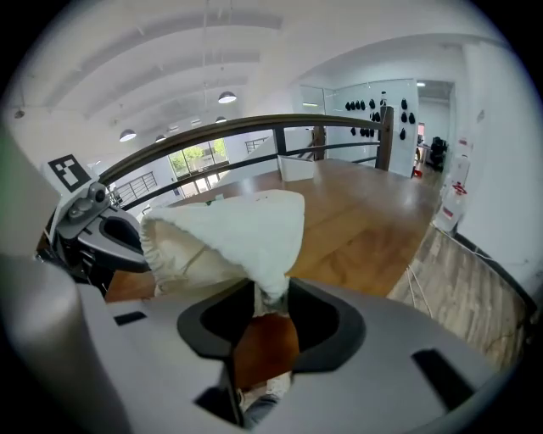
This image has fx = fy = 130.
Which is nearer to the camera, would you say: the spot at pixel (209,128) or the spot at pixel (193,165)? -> The spot at pixel (209,128)
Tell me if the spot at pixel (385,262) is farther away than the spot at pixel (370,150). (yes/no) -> No
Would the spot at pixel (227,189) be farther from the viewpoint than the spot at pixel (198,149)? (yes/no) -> No
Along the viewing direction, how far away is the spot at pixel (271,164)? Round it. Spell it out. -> Two hundred thirty centimetres
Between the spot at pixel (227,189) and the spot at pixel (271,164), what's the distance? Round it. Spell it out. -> One hundred ninety-nine centimetres
